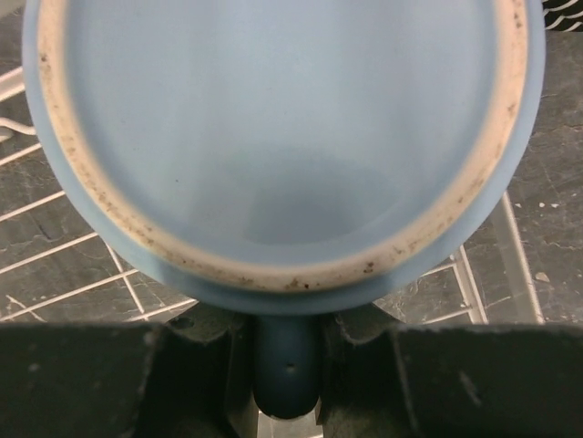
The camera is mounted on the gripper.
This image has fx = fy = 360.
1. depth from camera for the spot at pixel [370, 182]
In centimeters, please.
approx. 7.5 cm
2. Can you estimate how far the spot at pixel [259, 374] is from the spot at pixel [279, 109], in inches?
approx. 2.5 in
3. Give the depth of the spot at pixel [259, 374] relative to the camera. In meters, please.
approx. 0.089 m
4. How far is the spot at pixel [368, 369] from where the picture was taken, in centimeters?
approx. 4.9 cm
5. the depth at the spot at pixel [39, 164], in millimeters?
approx. 230 mm
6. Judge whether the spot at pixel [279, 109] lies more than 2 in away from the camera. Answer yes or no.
yes
